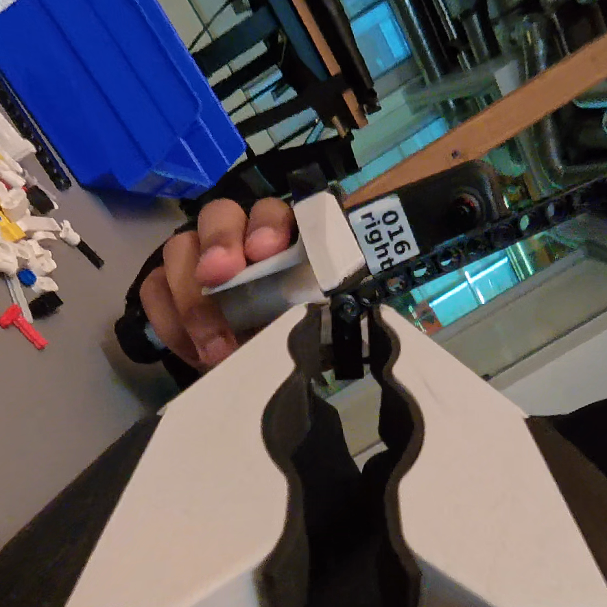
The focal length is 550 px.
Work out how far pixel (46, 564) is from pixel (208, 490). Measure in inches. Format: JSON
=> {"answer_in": 0.9}
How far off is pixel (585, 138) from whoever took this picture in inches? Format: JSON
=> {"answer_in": 149.1}
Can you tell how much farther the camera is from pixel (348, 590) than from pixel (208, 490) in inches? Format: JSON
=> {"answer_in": 8.4}
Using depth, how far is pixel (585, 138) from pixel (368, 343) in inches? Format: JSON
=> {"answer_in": 168.8}
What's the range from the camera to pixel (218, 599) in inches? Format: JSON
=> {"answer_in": 2.5}
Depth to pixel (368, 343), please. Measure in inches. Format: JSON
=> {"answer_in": 5.3}
